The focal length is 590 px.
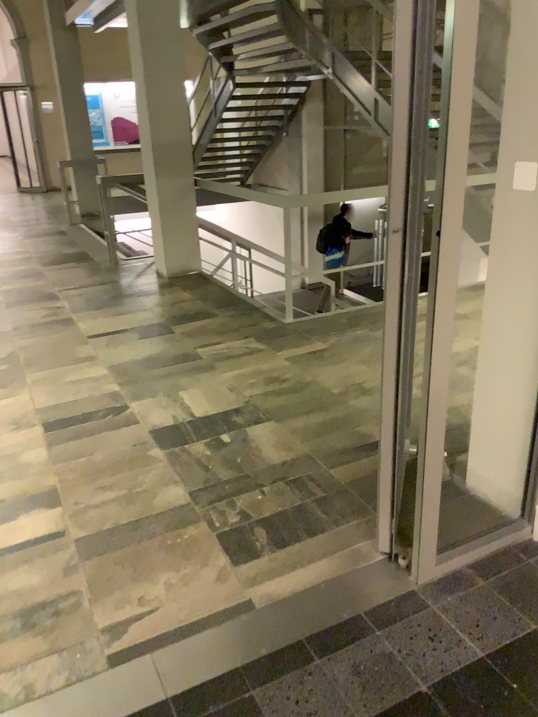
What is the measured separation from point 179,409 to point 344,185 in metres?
2.23

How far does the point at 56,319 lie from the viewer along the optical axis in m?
4.60

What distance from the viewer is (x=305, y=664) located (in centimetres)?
162

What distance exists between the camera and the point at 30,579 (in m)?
1.97

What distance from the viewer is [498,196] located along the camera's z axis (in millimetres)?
1612

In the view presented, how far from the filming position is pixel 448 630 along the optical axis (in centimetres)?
171

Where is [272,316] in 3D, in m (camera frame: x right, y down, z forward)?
(0.03, -0.26, 4.54)

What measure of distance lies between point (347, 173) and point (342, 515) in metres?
2.91

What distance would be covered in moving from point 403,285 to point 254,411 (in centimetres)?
159

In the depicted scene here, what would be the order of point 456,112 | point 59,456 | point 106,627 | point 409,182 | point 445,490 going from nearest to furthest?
point 456,112 → point 409,182 → point 106,627 → point 445,490 → point 59,456

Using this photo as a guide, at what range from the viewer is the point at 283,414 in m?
3.01

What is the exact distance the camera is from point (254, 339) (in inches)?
159

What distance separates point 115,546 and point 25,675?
1.75 feet

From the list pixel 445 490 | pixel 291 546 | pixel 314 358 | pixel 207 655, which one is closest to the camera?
pixel 207 655

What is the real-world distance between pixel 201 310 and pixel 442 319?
3.30m

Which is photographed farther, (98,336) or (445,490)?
(98,336)

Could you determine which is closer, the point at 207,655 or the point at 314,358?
the point at 207,655

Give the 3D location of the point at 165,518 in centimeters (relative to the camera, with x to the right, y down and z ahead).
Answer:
(-39, 64, 225)

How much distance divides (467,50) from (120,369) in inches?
110

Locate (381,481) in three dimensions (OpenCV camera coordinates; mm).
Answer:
(359, 415, 1879)

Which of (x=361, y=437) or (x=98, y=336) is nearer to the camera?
(x=361, y=437)

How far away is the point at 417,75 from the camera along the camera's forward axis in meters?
1.43

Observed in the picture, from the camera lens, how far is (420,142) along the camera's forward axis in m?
1.51
